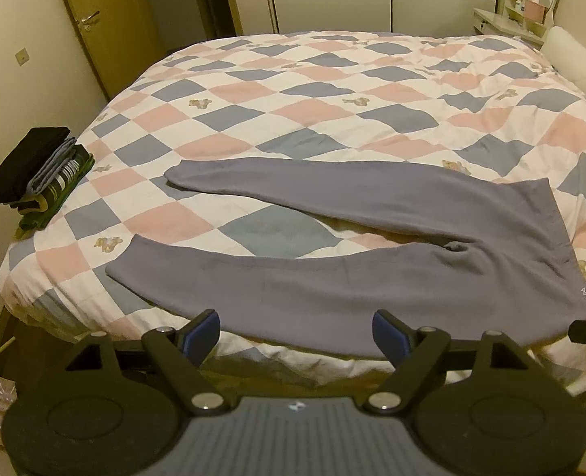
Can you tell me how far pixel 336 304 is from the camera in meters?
0.43

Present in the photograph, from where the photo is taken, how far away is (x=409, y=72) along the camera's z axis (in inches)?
33.72

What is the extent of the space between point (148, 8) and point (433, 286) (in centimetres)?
279.6

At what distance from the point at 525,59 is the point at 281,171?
3.260 ft

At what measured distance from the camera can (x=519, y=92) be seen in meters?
0.58

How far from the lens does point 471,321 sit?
0.38 m

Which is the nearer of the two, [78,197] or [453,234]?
[453,234]

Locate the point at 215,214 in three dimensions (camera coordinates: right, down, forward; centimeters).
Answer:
(-15.0, -4.7, 57.8)

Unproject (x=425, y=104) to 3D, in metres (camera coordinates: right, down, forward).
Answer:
(0.371, -0.378, 0.738)

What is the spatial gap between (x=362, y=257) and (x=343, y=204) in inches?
4.67

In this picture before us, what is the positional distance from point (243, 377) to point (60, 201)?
2.366ft

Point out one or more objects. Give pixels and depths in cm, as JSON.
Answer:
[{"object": "bed", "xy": [343, 87], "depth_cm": 83.2}, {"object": "pants", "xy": [383, 266], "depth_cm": 45.4}]

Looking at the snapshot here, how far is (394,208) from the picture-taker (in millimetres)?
519

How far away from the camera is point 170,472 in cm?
3.8

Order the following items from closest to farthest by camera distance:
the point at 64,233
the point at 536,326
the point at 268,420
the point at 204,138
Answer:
the point at 268,420 → the point at 536,326 → the point at 64,233 → the point at 204,138

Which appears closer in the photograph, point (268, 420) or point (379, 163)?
point (268, 420)

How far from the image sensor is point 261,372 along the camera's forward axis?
0.41m

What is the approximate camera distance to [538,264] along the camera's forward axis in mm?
405
